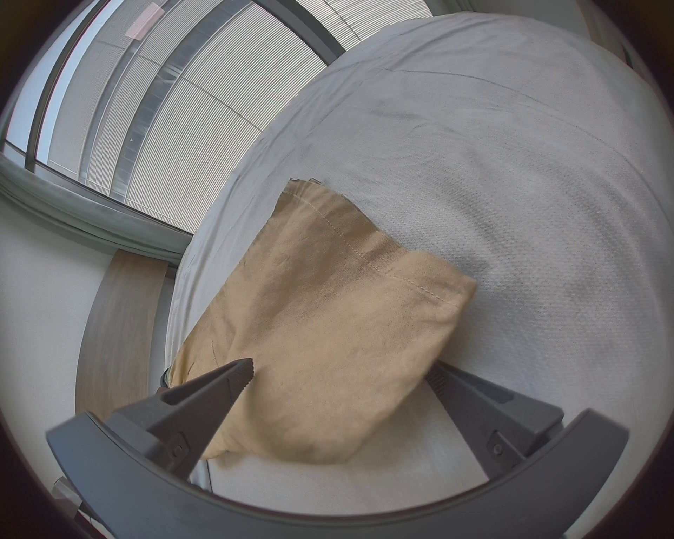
Which is nearer to the camera, would you say: the point at (430, 420) or the point at (275, 180)?
Answer:
the point at (430, 420)
What distance is the point at (306, 315) from the camera at?
Answer:
4.6 inches
How far is the point at (463, 122) from me, looking through this camera?
Answer:
4.1 inches
Need depth of the point at (403, 195) from the camera.
Answer:
4.8 inches
What's the distance to the point at (326, 123) from the camera position?
Answer:
10.1 inches
